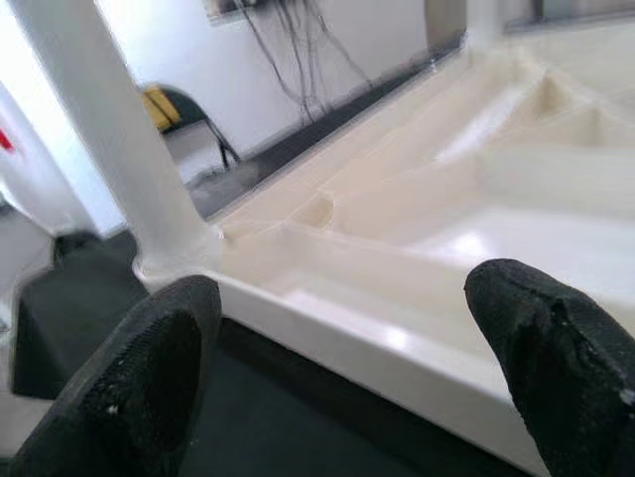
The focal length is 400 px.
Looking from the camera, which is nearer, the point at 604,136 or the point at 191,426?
the point at 191,426

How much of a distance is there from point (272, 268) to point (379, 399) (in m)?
0.109

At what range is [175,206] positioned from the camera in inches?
8.92

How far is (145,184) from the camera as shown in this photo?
21.3 cm

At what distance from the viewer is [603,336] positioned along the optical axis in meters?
0.064

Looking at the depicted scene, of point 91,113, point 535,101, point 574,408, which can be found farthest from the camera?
point 535,101

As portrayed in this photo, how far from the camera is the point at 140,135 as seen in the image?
0.210 metres

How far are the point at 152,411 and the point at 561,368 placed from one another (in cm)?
6.9

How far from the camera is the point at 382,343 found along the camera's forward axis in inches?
5.23

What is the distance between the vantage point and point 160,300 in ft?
0.263

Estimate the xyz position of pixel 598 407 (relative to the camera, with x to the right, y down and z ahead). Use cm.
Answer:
(4.2, 2.6, 6.1)

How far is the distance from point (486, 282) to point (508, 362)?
0.72 inches

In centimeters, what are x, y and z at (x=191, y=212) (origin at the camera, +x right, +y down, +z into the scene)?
(-7.4, -1.3, 23.7)

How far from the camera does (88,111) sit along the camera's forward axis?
0.624 ft

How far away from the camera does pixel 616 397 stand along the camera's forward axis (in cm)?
5.9

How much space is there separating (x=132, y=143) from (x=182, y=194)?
0.039 meters

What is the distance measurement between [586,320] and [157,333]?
73 millimetres

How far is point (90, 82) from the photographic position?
19.0 centimetres

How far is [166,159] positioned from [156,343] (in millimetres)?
177

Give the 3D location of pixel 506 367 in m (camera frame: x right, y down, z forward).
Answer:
(0.039, 0.028, 0.083)

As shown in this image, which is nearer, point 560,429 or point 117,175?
point 560,429

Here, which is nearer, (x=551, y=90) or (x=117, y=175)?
(x=117, y=175)

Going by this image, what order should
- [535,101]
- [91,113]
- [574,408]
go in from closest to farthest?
[574,408] < [91,113] < [535,101]
